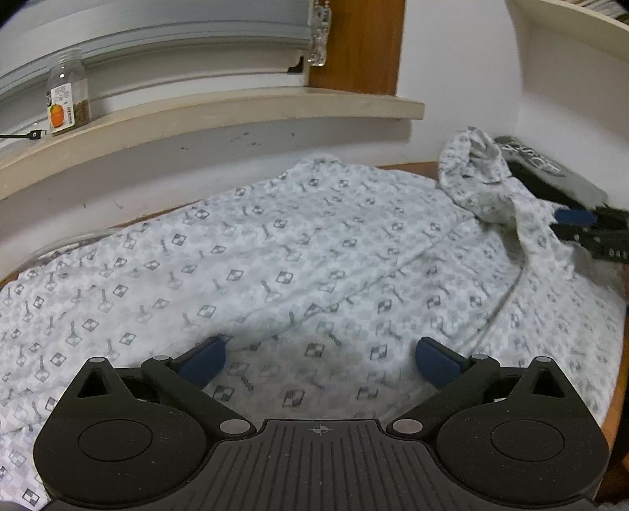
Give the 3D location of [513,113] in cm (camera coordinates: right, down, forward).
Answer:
(53.2, -43.1, 60.6)

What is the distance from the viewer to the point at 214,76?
0.304 metres

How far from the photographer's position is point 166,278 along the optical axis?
189mm

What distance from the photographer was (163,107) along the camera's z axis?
0.209 metres

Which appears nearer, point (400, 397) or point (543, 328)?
point (400, 397)

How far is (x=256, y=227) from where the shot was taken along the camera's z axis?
0.799ft

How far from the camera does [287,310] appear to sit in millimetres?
178

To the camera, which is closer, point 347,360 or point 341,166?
point 347,360

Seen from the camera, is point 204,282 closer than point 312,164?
Yes

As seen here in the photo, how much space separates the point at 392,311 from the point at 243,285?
0.323 feet

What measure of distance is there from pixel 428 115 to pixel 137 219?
0.462 m

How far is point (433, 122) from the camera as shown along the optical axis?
0.447m

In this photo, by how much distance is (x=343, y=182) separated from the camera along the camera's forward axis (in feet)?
1.052

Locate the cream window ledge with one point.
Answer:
(220, 114)

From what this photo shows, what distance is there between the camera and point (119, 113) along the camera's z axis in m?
0.220

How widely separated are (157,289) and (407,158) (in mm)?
431

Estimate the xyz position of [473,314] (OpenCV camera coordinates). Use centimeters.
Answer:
(10.3, 3.1, 17.8)

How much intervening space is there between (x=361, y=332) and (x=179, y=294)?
0.392ft
